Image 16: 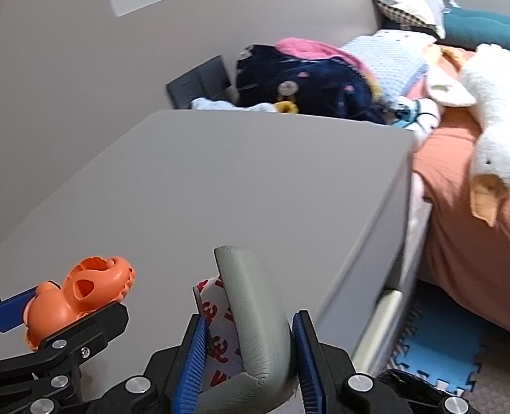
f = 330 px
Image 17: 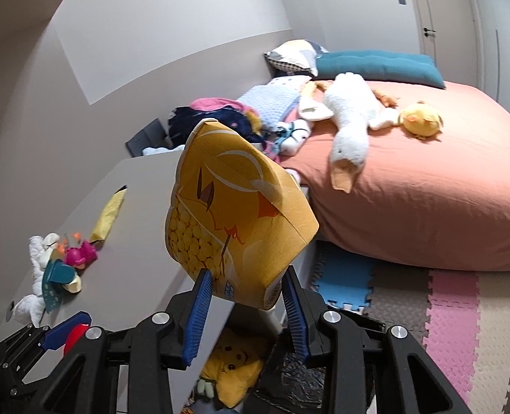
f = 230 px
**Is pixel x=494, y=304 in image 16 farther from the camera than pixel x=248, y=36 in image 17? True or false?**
false

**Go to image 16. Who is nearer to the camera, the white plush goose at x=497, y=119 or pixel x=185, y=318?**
pixel x=185, y=318

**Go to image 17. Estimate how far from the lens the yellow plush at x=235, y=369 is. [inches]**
approximately 26.5 inches

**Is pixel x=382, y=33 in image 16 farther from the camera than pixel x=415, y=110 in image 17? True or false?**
true

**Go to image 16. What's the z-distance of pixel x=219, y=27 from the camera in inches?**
approximately 27.4 inches

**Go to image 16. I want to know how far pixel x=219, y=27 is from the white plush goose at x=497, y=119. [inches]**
approximately 28.9 inches

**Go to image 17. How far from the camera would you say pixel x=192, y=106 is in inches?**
approximately 28.7 inches

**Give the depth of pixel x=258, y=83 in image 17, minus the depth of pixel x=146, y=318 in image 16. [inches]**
48.4 inches

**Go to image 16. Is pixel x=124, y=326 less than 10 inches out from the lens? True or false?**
true

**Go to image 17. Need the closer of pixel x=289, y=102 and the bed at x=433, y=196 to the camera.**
the bed at x=433, y=196

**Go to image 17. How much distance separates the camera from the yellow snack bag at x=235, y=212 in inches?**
approximately 4.1 inches

